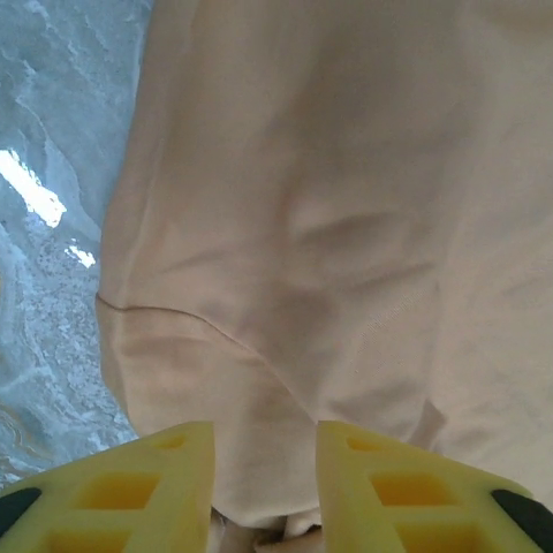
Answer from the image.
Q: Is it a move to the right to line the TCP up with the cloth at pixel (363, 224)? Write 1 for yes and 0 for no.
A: 1
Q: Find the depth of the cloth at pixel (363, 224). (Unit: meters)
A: The z-distance from the camera to the cloth at pixel (363, 224) is 0.116 m.
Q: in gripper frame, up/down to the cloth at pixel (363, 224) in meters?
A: The vertical component of the cloth at pixel (363, 224)'s offset from the gripper axis, in the wrist image, is 0.034 m up.
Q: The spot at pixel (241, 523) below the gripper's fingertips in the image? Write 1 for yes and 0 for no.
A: 1.
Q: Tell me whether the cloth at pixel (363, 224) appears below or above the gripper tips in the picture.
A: The cloth at pixel (363, 224) appears above the gripper tips in the picture.
